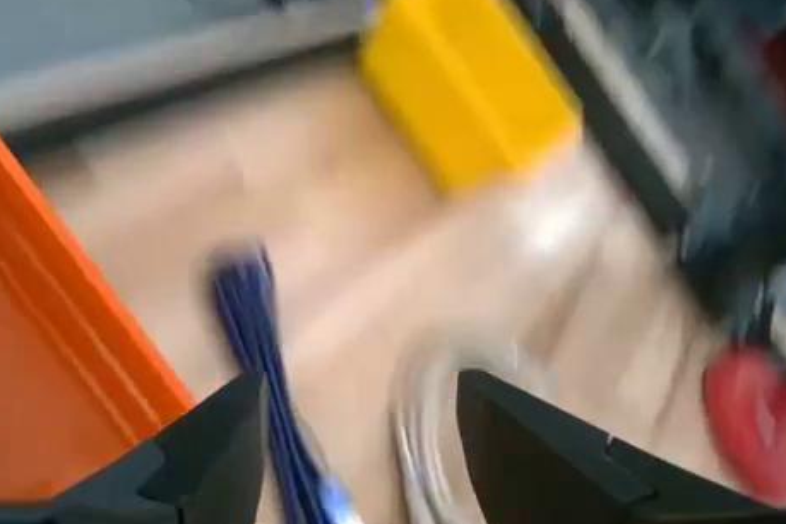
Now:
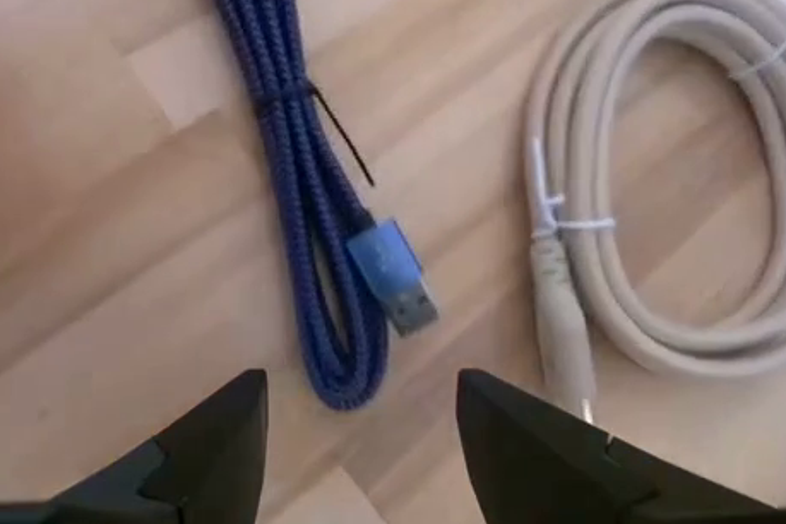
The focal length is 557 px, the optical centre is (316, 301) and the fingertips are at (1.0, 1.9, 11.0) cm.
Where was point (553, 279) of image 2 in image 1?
[419, 507]
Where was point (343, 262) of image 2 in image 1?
[310, 494]
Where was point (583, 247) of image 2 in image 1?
[430, 483]
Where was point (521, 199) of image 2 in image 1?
[397, 465]
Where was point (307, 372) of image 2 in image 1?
out of view
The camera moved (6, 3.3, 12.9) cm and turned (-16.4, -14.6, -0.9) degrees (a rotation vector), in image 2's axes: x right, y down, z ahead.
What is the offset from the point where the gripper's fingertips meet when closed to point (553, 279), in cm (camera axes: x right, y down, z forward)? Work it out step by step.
In image 1: (419, 507)
Lens distortion: small
Without the rotation = (419, 507) rotated by (16.4, 14.6, 0.9) degrees = (563, 350)
Parallax in y = 350 − 279 = 71 px
Pixels from centre = 350 − 301 = 49 px
Depth = (focal length × move down − pixels from centre × move ahead) ÷ parallax = (557 × 3.3 − 49 × 12.9) ÷ 71 = (1838.1 − 632.1) ÷ 71 = 1206 ÷ 71 = 17.0 cm
Right of the camera = (x − centre x) × depth ÷ focal length = (553 − 316) × 17.0 ÷ 557 = 7.2 cm
Down from the camera = (y − centre y) × depth ÷ focal length = (279 − 301) × 17.0 ÷ 557 = -0.7 cm
Offset = (right, down, depth) − fingertips = (7.2, -0.7, 17.0) − (1.0, 1.9, 11.0) = (6.2, -2.6, 6.0) cm
Is that point where the fingertips would close? no
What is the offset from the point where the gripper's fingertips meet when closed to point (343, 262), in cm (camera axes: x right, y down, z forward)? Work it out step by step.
In image 1: (310, 494)
Lens distortion: small
Without the rotation = (310, 494) rotated by (16.4, 14.6, 0.9) degrees = (450, 331)
Parallax in x = 450 − 343 = 107 px
Pixels from centre = 450 − 316 = 134 px
Depth = (focal length × move right − pixels from centre × move ahead) ÷ parallax = (557 × 6 − 134 × 12.9) ÷ 107 = (3342 − 1728.6) ÷ 107 = 1613.4 ÷ 107 = 15.1 cm
Right of the camera = (x − centre x) × depth ÷ focal length = (343 − 316) × 15.1 ÷ 557 = 0.7 cm
Down from the camera = (y − centre y) × depth ÷ focal length = (262 − 301) × 15.1 ÷ 557 = -1.1 cm
Offset = (right, down, depth) − fingertips = (0.7, -1.1, 15.1) − (1.0, 1.9, 11.0) = (-0.3, -3.0, 4.1) cm
Is that point where the fingertips would close? no
